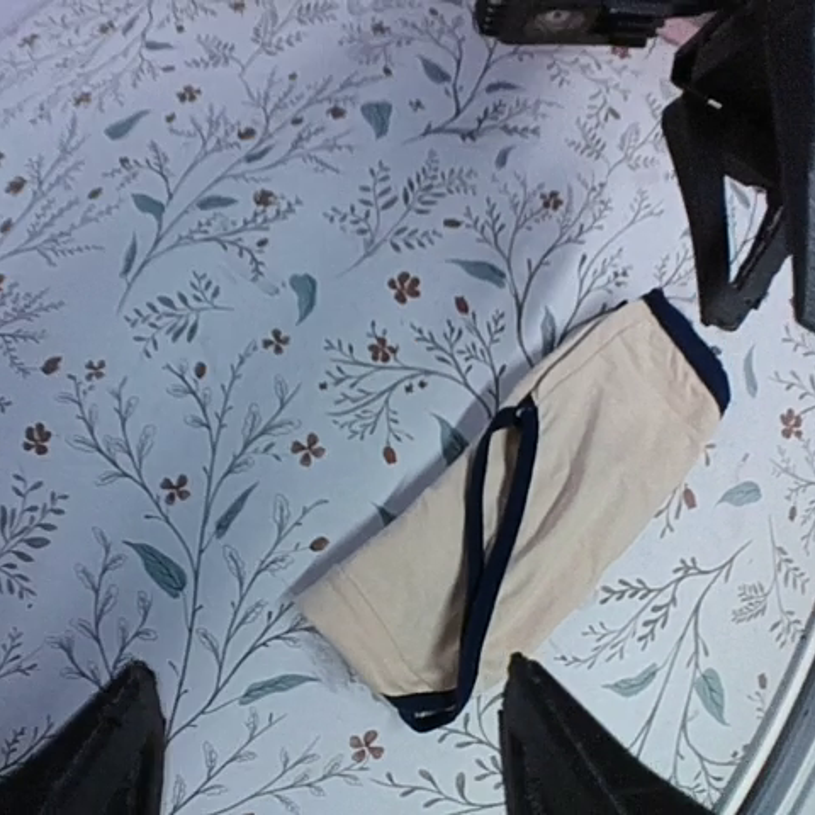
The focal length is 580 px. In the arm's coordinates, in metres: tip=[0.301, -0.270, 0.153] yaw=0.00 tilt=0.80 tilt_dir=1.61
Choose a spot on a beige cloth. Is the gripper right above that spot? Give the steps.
Beige cloth: at (629, 415)
Spot straight below the gripper: (346, 645)
Offset right in the picture ~ 0.128 m
Offset up in the picture ~ 0.092 m
Picture right, in the arm's axes = (cos(yaw), sin(yaw)) = (cos(0.00), sin(0.00)) = (1.000, 0.000)
Picture up, in the arm's axes = (-sin(yaw), cos(yaw)) = (0.000, 1.000)
Move = offset right * picture right + offset up * picture up = 0.128 * (1.000, 0.000) + 0.092 * (0.000, 1.000) = (0.128, 0.092) m
New position = tip + move = (0.301, -0.270) + (0.128, 0.092) = (0.429, -0.178) m
Distance to move = sqrt(0.128**2 + 0.092**2) = 0.158 m
Lined up (within 0.02 m)? 0.158 >= 0.02, so no
